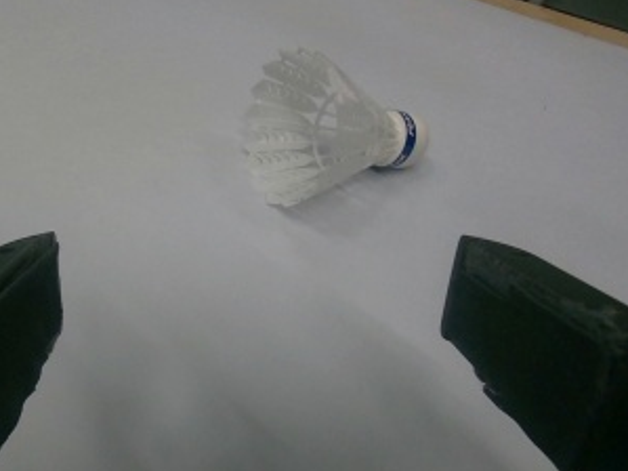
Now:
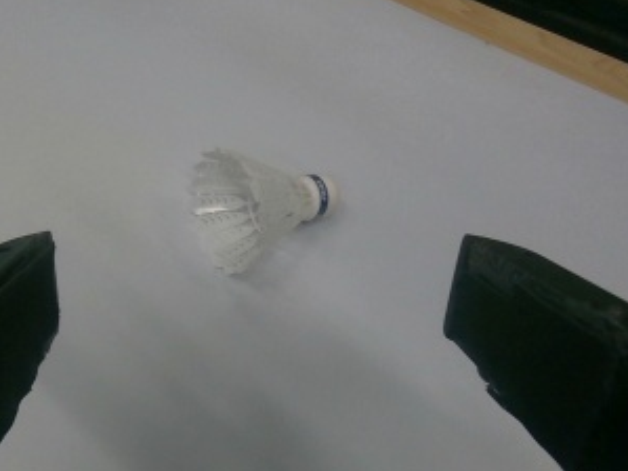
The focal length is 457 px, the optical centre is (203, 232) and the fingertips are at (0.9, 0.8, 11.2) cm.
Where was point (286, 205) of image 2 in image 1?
[362, 141]
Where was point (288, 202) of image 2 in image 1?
[366, 139]
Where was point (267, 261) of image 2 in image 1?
[336, 206]
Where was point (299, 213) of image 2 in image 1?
[377, 154]
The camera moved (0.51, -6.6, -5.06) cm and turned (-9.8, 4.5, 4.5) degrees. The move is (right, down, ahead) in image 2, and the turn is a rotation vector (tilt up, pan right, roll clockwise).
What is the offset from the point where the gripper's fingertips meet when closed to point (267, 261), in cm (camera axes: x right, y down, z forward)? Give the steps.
Match in image 1: (336, 206)
Lens distortion: small
Corrected for the turn = (336, 206) rotated by (9.8, -4.5, -4.5) degrees = (295, 118)
Disparity in y = 118 − 261 = -143 px
Pixels from centre = 118 − 232 = -114 px
Depth = (focal length × move down − pixels from centre × move ahead) / disparity = (457 × (-6.6) − (-114) × (-5.06)) / (-143) = (-3016.2 − 576.84) / (-143) = -3593.04 / (-143) = 25.1 cm
Right of the camera = (x − centre x) × depth / focal length = (267 − 203) × 25.1 / 457 = 3.5 cm
Down from the camera = (y − centre y) × depth / focal length = (261 − 232) × 25.1 / 457 = 1.6 cm
Offset = (right, down, depth) − fingertips = (3.5, 1.6, 25.1) − (0.9, 0.8, 11.2) = (2.6, 0.8, 13.9) cm
If I closed now, would that point be between the fingertips? no
